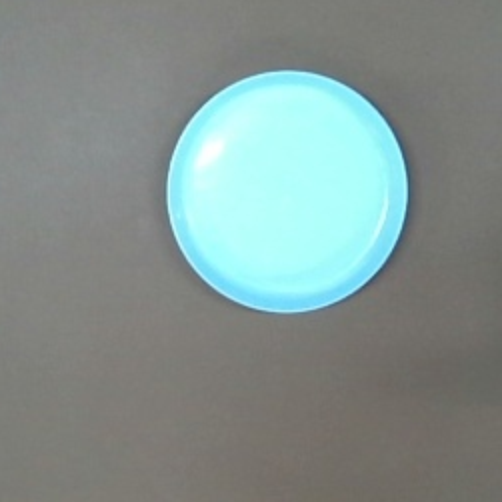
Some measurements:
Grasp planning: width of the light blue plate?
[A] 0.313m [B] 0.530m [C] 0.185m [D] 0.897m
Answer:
[C] 0.185m
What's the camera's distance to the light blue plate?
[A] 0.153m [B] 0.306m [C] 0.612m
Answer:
[C] 0.612m
